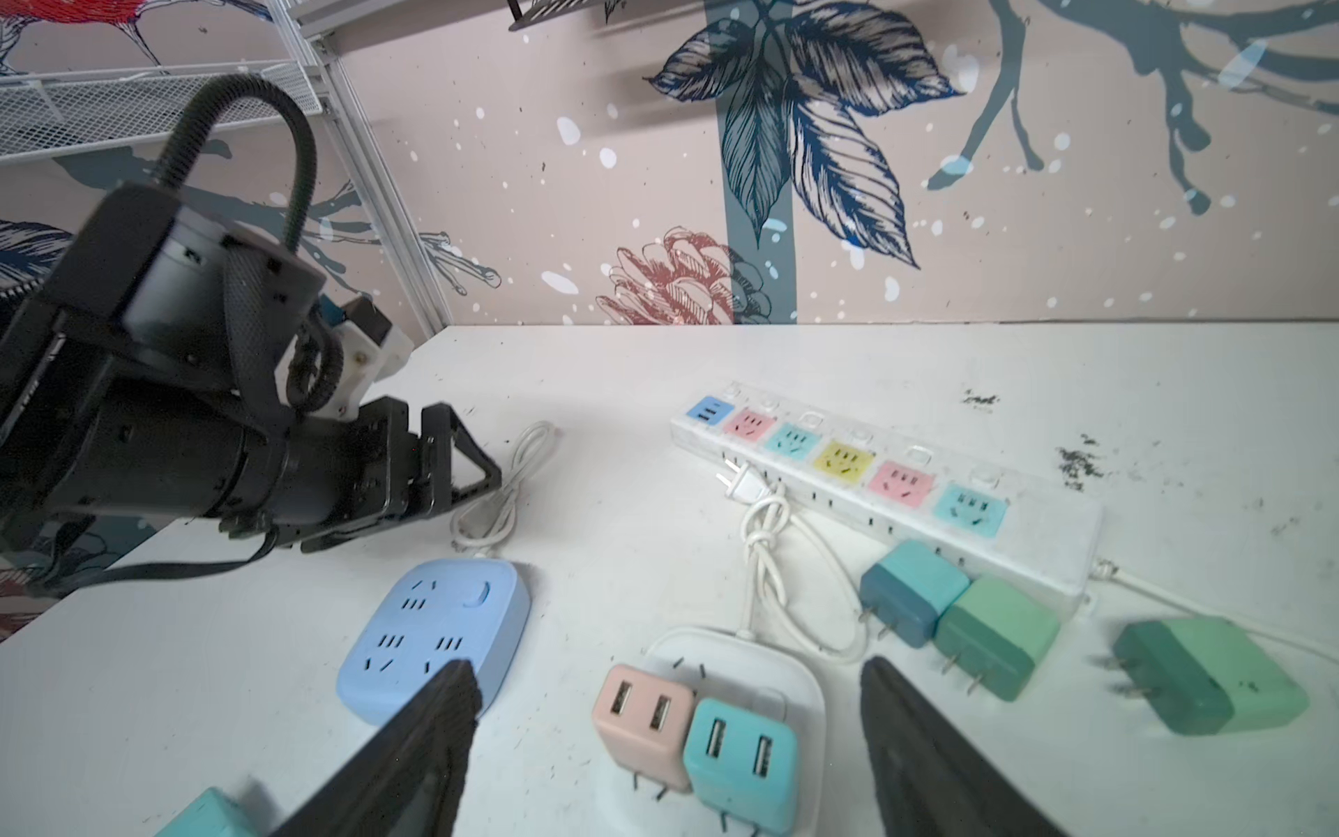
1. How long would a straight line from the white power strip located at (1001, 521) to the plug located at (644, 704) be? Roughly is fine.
approx. 0.24 meters
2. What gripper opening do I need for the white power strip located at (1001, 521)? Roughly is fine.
approx. 0.08 meters
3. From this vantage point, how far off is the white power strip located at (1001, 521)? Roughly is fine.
approx. 0.29 meters
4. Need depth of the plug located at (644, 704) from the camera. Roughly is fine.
approx. 0.19 meters
